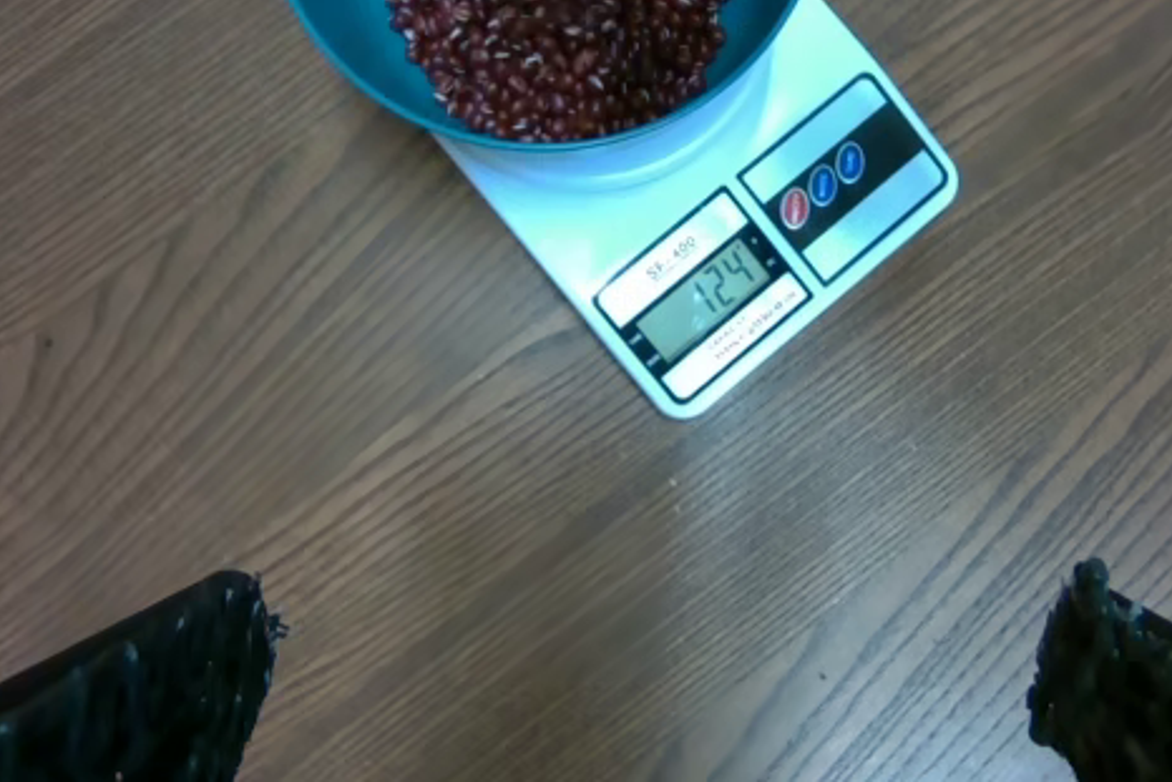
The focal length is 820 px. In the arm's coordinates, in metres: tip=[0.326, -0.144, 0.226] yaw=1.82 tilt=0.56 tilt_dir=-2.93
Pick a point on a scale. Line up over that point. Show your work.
Scale: pixel (884, 81)
Going straight down, the gripper lands at: (652, 478)
Gap right in the image: about 0.090 m
Gap up in the image: about 0.157 m
Image right, in the arm's axes = (cos(yaw), sin(yaw)) = (cos(1.82), sin(1.82)) = (-0.247, 0.969)
Image up, in the arm's axes = (-sin(yaw), cos(yaw)) = (-0.969, -0.247)
Move = gap right * image right + gap up * image up = 0.090 * (-0.247, 0.969) + 0.157 * (-0.969, -0.247) = (-0.174, 0.048) m
Target = tip + move = (0.326, -0.144) + (-0.174, 0.048) = (0.152, -0.096) m
Distance to move = sqrt((-0.174)^2 + 0.048^2) = 0.180 m
Lined up to begin with (within 0.02 m)? 0.180 >= 0.02, so no
